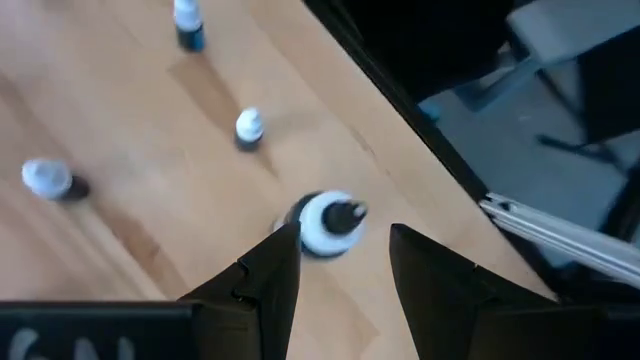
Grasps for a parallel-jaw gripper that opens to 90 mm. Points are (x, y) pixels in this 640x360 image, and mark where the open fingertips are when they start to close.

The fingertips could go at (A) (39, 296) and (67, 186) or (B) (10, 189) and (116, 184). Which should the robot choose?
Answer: B

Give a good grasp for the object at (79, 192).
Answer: [[42, 216], [88, 159]]

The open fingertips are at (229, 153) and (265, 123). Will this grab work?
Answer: Yes

